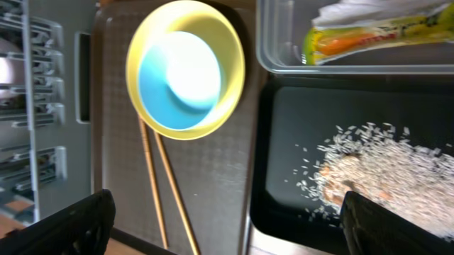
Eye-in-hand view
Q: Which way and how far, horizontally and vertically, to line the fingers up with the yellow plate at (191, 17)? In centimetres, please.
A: 4.6 cm left / 7.7 cm up
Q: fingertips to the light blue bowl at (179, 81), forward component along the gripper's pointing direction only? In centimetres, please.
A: 25.9 cm
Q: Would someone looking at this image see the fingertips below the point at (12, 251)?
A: Nope
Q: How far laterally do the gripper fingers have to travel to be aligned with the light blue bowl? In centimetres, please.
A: 6.8 cm left
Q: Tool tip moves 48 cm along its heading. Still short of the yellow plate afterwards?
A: Nope
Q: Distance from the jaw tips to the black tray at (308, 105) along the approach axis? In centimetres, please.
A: 18.8 cm
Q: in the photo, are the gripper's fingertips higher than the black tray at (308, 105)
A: Nope
